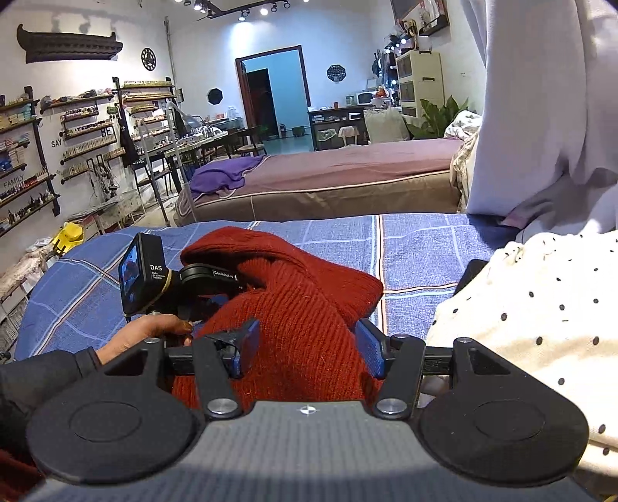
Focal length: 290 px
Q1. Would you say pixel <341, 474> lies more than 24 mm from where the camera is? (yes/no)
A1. yes

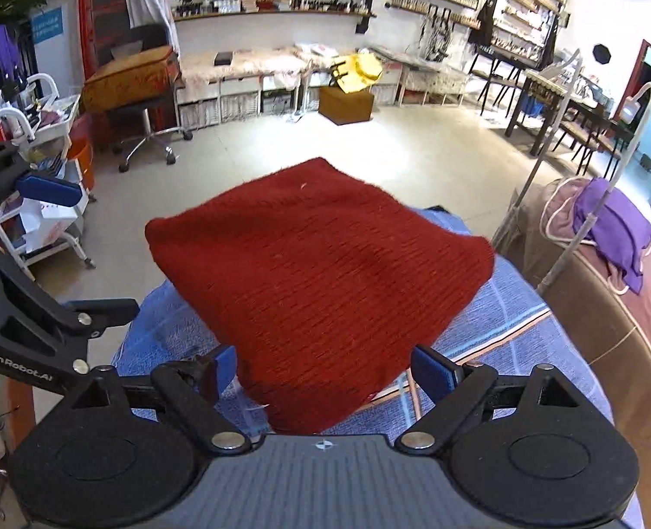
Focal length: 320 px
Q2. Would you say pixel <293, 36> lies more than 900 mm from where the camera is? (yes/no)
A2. yes

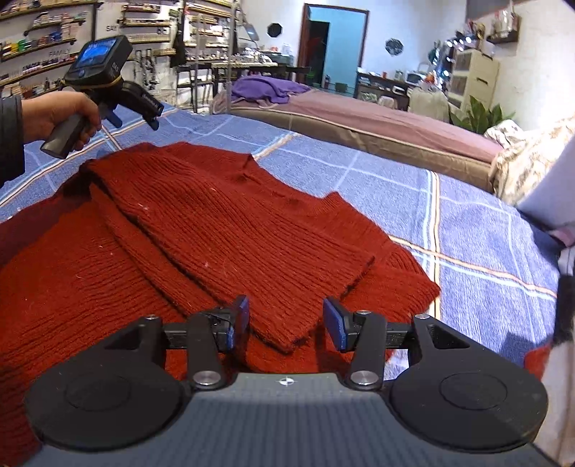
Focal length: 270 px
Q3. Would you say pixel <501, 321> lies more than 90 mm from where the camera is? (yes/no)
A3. yes

